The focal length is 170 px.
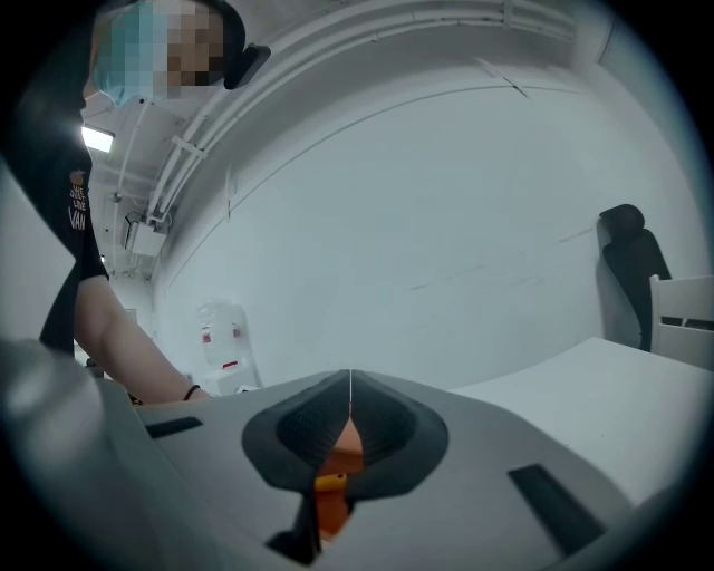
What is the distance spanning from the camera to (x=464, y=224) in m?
0.60

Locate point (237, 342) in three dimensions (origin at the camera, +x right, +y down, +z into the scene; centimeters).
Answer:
(-81.1, 39.3, 97.1)

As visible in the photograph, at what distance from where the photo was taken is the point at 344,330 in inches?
30.07

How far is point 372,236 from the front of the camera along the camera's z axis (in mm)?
745

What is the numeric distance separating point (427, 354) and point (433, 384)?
5.35 inches

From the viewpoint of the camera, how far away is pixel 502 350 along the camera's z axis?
1.696 feet

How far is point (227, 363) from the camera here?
87.3cm

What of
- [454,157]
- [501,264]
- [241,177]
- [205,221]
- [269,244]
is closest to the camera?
[501,264]

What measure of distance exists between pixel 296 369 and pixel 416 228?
94.8 cm

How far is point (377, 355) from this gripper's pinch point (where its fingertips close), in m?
0.65

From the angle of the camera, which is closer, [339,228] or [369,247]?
[369,247]

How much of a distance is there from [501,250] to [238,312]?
153.1 cm

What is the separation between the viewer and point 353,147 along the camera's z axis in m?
0.81

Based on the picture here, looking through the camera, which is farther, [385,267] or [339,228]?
[339,228]

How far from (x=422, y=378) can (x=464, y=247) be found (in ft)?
1.86

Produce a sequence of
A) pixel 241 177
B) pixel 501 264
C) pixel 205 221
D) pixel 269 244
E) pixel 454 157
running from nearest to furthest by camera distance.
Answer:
pixel 501 264 → pixel 454 157 → pixel 269 244 → pixel 241 177 → pixel 205 221

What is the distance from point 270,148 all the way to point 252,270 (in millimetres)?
1067

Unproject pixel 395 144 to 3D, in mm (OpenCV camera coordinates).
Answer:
(204, -743, 727)

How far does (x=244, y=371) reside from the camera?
91.6cm

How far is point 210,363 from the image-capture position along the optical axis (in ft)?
2.73

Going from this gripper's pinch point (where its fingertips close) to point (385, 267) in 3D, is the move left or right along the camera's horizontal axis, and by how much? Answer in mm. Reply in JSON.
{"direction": "right", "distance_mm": 130}

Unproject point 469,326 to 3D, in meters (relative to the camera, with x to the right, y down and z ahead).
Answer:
(0.437, 0.160, 0.577)

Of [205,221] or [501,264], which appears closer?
[501,264]

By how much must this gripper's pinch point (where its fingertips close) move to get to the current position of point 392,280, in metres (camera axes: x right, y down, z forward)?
(0.156, -0.073, 0.596)

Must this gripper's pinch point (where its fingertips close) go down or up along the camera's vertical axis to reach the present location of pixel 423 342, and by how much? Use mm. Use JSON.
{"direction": "down", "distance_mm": 182}

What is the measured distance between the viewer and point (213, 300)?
931 mm

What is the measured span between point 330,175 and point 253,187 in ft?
2.43
